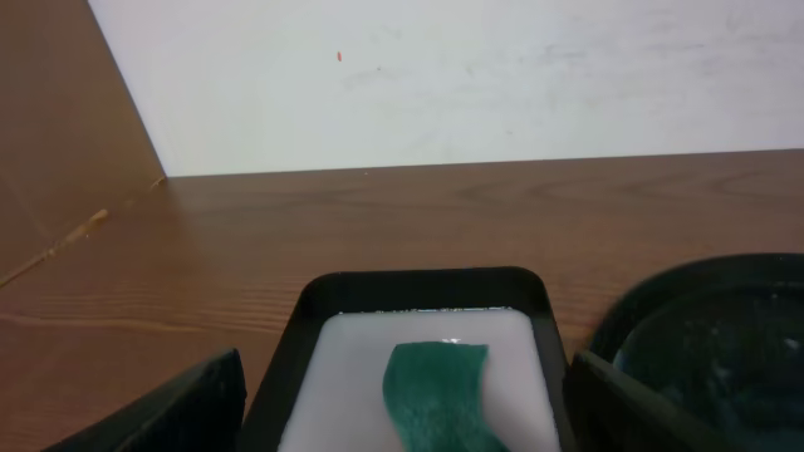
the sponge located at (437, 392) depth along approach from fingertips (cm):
11
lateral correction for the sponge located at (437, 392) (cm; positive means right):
+2
